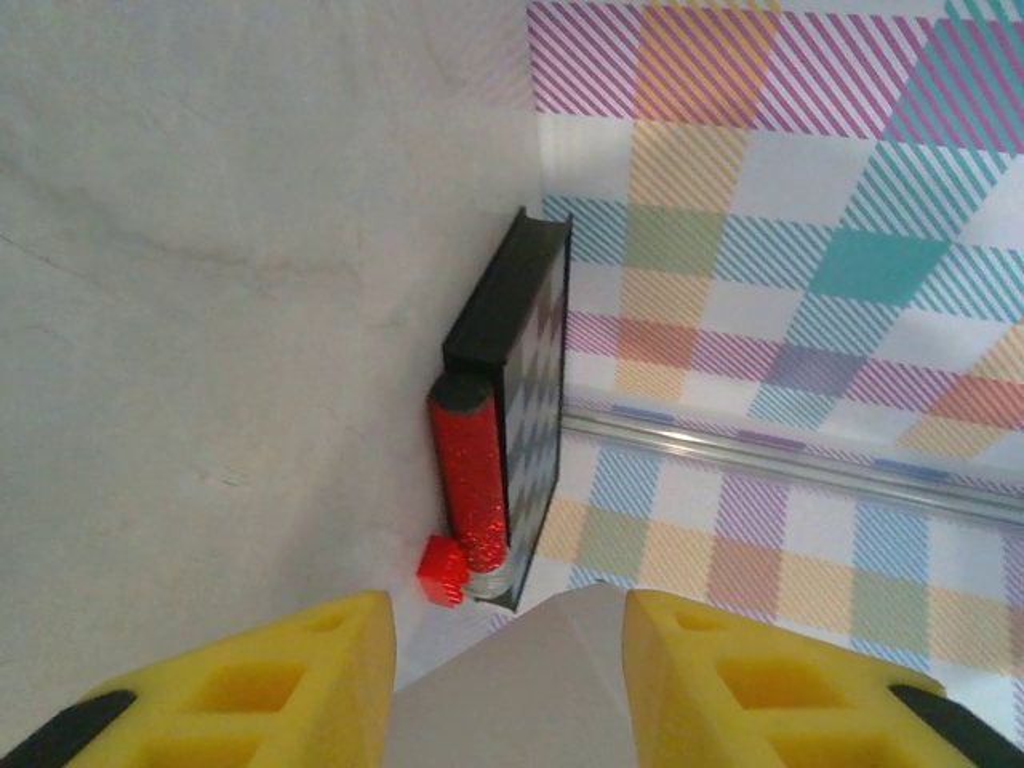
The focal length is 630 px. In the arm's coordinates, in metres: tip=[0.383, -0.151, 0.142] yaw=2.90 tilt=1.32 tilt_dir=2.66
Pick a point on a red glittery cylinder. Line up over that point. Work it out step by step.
Red glittery cylinder: pixel (469, 480)
Where the gripper would land: left of the picture
Gap right in the picture ~ 0.226 m
Gap up in the picture ~ -0.235 m
Picture right, in the arm's axes = (cos(yaw), sin(yaw)) = (cos(2.90), sin(2.90)) = (-0.971, 0.239)
Picture up, in the arm's axes = (-sin(yaw), cos(yaw)) = (-0.239, -0.971)
Move = gap right * picture right + gap up * picture up = 0.226 * (-0.971, 0.239) + (-0.235) * (-0.239, -0.971) = (-0.163, 0.282) m
New position = tip + move = (0.383, -0.151) + (-0.163, 0.282) = (0.220, 0.131) m
Length of the move = sqrt((-0.163)**2 + 0.282**2) = 0.326 m
Lined up before moving (within 0.02 m)? 0.326 >= 0.02, so no
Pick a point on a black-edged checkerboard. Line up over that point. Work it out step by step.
Black-edged checkerboard: pixel (508, 304)
Where the gripper would land: left of the picture
Gap right in the picture ~ 0.310 m
Gap up in the picture ~ -0.145 m
Picture right, in the arm's axes = (cos(yaw), sin(yaw)) = (cos(2.90), sin(2.90)) = (-0.971, 0.239)
Picture up, in the arm's axes = (-sin(yaw), cos(yaw)) = (-0.239, -0.971)
Move = gap right * picture right + gap up * picture up = 0.310 * (-0.971, 0.239) + (-0.145) * (-0.239, -0.971) = (-0.266, 0.215) m
New position = tip + move = (0.383, -0.151) + (-0.266, 0.215) = (0.117, 0.064) m
Length of the move = sqrt((-0.266)**2 + 0.215**2) = 0.342 m
Lined up before moving (within 0.02 m)? 0.342 >= 0.02, so no
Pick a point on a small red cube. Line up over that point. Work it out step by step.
Small red cube: pixel (442, 568)
Where the gripper would land: left of the picture
Gap right in the picture ~ 0.193 m
Gap up in the picture ~ -0.295 m
Picture right, in the arm's axes = (cos(yaw), sin(yaw)) = (cos(2.90), sin(2.90)) = (-0.971, 0.239)
Picture up, in the arm's axes = (-sin(yaw), cos(yaw)) = (-0.239, -0.971)
Move = gap right * picture right + gap up * picture up = 0.193 * (-0.971, 0.239) + (-0.295) * (-0.239, -0.971) = (-0.117, 0.333) m
New position = tip + move = (0.383, -0.151) + (-0.117, 0.333) = (0.266, 0.182) m
Length of the move = sqrt((-0.117)**2 + 0.333**2) = 0.353 m
Lined up before moving (within 0.02 m)? 0.353 >= 0.02, so no
